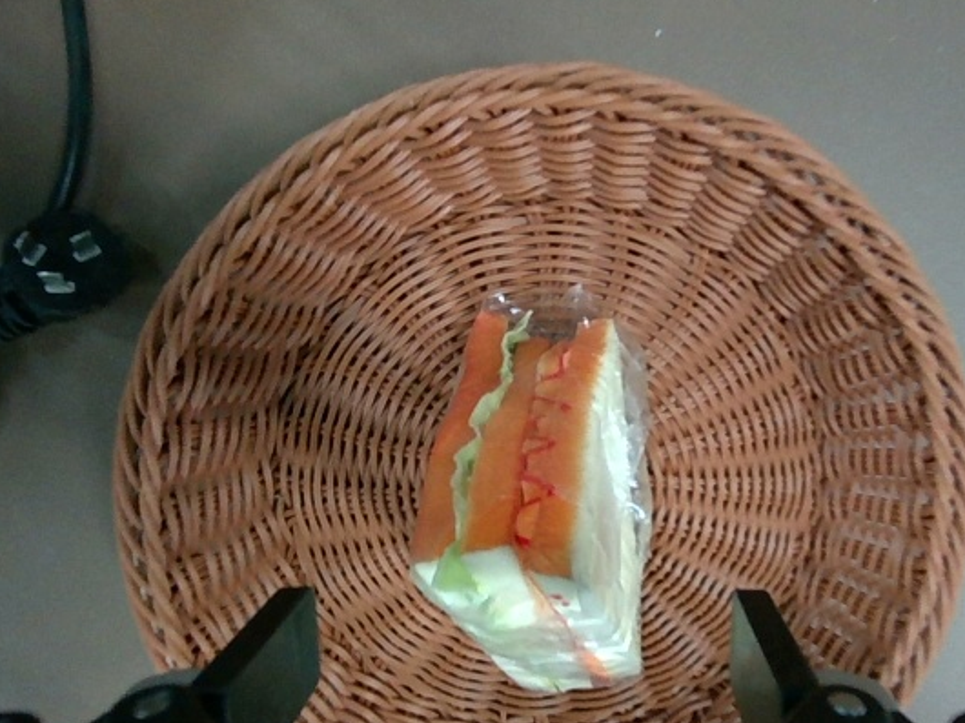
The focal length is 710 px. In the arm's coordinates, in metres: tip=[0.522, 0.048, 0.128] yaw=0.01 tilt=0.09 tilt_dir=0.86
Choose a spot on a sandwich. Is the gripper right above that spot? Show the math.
Sandwich: pixel (539, 492)
Spot straight below the gripper: (529, 599)
Offset right in the image: about 0.002 m
Offset up in the image: about 0.023 m
Image right, in the arm's axes = (cos(yaw), sin(yaw)) = (cos(0.01), sin(0.01)) = (1.000, 0.010)
Image up, in the arm's axes = (-sin(yaw), cos(yaw)) = (-0.010, 1.000)
Move = offset right * image right + offset up * image up = 0.002 * (1.000, 0.010) + 0.023 * (-0.010, 1.000) = (0.002, 0.023) m
Target = tip + move = (0.522, 0.048) + (0.002, 0.023) = (0.524, 0.071) m
Distance to move = sqrt(0.002^2 + 0.023^2) = 0.023 m
Lined up (within 0.02 m)? 0.023 >= 0.02, so no
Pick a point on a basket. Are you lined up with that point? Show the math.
Basket: pixel (816, 386)
Spot straight below the gripper: (529, 599)
Offset right in the image: about 0.111 m
Offset up in the image: about 0.035 m
Image right, in the arm's axes = (cos(yaw), sin(yaw)) = (cos(0.01), sin(0.01)) = (1.000, 0.010)
Image up, in the arm's axes = (-sin(yaw), cos(yaw)) = (-0.010, 1.000)
Move = offset right * image right + offset up * image up = 0.111 * (1.000, 0.010) + 0.035 * (-0.010, 1.000) = (0.111, 0.036) m
Target = tip + move = (0.522, 0.048) + (0.111, 0.036) = (0.633, 0.084) m
Distance to move = sqrt(0.111^2 + 0.036^2) = 0.117 m
Lined up (within 0.02 m)? 0.117 >= 0.02, so no
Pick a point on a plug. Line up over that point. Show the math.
Plug: pixel (50, 264)
Spot straight below the gripper: (529, 599)
Offset right in the image: about -0.167 m
Offset up in the image: about 0.086 m
Image right, in the arm's axes = (cos(yaw), sin(yaw)) = (cos(0.01), sin(0.01)) = (1.000, 0.010)
Image up, in the arm's axes = (-sin(yaw), cos(yaw)) = (-0.010, 1.000)
Move = offset right * image right + offset up * image up = -0.167 * (1.000, 0.010) + 0.086 * (-0.010, 1.000) = (-0.168, 0.084) m
Target = tip + move = (0.522, 0.048) + (-0.168, 0.084) = (0.354, 0.132) m
Distance to move = sqrt((-0.168)^2 + 0.084^2) = 0.188 m
Lined up before moving (within 0.02 m)? 0.188 >= 0.02, so no
